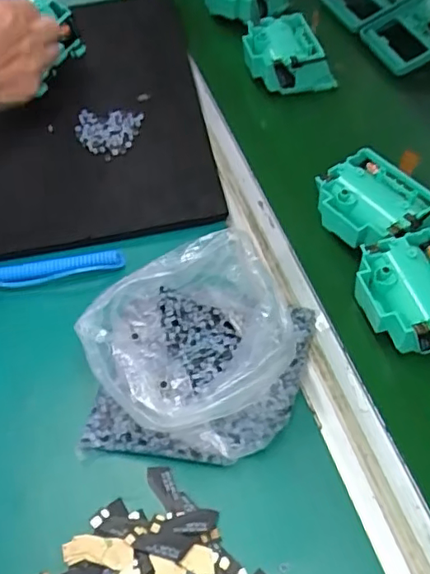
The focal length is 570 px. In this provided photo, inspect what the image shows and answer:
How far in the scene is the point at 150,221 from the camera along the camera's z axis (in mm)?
447

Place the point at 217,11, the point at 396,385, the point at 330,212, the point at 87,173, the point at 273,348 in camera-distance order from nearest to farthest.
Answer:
1. the point at 273,348
2. the point at 396,385
3. the point at 330,212
4. the point at 87,173
5. the point at 217,11

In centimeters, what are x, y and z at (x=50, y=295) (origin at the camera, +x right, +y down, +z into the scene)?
(-12.0, 0.6, 41.7)

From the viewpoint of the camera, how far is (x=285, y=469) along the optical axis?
0.335 metres

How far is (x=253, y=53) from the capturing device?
0.551 meters

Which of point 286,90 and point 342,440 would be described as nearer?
point 342,440

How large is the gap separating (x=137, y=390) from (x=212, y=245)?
97 millimetres

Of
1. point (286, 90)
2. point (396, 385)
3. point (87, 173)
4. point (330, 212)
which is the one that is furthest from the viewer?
point (286, 90)

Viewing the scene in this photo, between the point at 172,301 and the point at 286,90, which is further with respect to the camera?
the point at 286,90

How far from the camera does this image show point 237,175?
495mm

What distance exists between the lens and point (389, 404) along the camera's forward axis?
1.256ft

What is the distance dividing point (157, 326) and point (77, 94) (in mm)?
285

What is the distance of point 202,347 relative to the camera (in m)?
0.384

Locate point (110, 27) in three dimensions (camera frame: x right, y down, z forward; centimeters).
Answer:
(-11.8, -29.3, 63.9)

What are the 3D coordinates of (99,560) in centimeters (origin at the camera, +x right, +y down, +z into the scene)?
(-6.2, 14.7, 30.7)

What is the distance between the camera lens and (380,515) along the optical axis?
12.52 inches

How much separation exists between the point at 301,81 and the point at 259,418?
357mm

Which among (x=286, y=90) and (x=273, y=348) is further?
(x=286, y=90)

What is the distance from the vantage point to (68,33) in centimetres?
55.8

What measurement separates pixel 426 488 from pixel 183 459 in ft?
0.491

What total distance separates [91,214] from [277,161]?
228 mm

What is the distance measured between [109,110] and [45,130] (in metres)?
0.060

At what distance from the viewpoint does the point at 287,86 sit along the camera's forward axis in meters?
0.557
